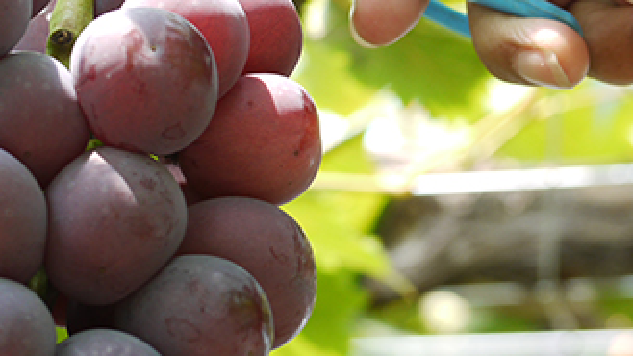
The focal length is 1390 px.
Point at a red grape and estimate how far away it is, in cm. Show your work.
Position in the image: (145, 79)
Edges: (95, 20), (193, 139)
Size in pixels = √((193 − 95)² + (139 − 20)²) = 154 px
Actual size ≈ 2.7 cm
Distance = focal length × actual size ÷ size in pixels = 1390 × 2.7 ÷ 154 = 24.4 cm
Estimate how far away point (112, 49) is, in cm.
24.0
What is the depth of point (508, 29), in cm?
33.1
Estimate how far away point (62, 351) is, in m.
0.236
